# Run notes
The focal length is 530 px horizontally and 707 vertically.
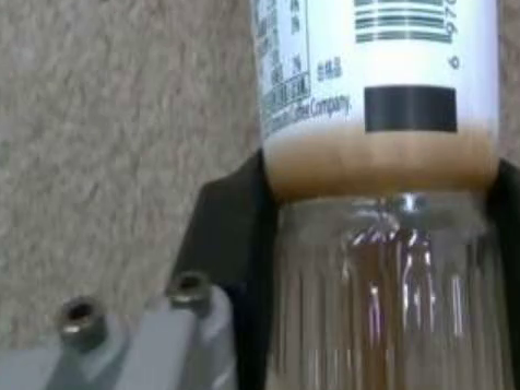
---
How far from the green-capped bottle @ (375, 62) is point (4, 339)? Approx. 127 mm
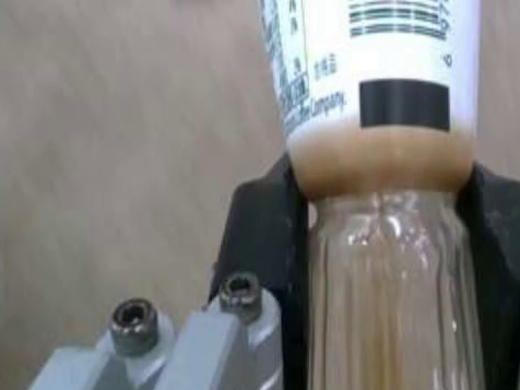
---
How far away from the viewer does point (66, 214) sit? Approx. 608 mm
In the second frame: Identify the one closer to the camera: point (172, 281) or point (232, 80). Point (172, 281)
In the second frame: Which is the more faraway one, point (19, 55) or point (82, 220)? Point (19, 55)
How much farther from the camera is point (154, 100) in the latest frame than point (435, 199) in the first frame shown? 548 mm
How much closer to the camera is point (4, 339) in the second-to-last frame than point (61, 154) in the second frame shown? 484 mm
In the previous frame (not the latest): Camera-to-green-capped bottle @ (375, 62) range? Approx. 97 mm
